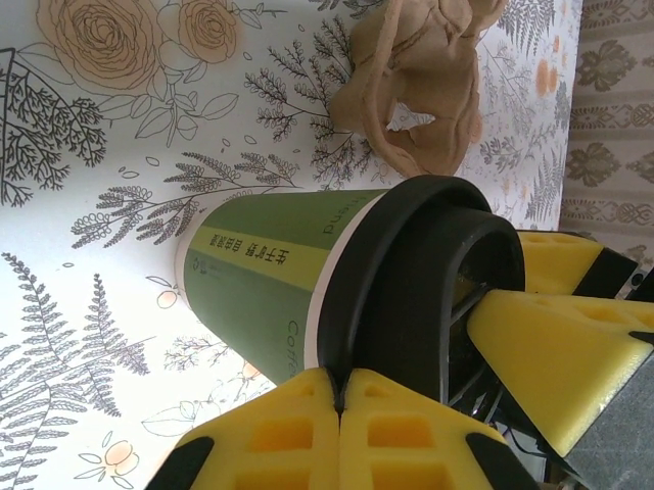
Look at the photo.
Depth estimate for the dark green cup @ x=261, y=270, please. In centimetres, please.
11.8 centimetres
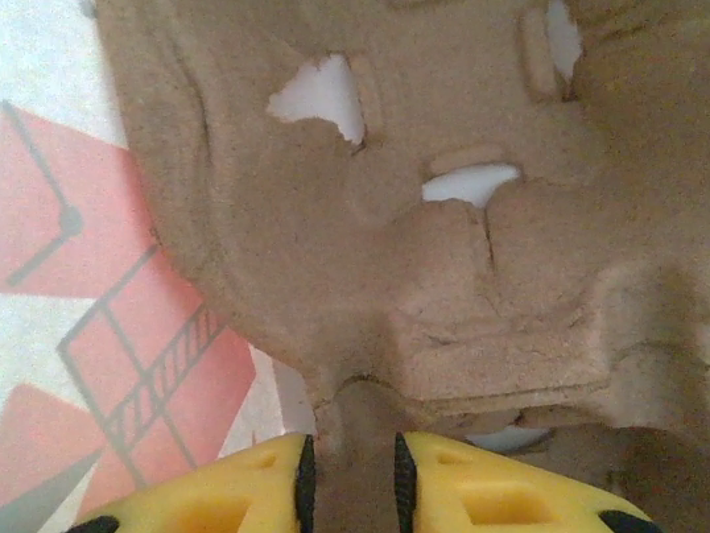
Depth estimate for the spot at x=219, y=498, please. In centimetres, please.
7.0 centimetres
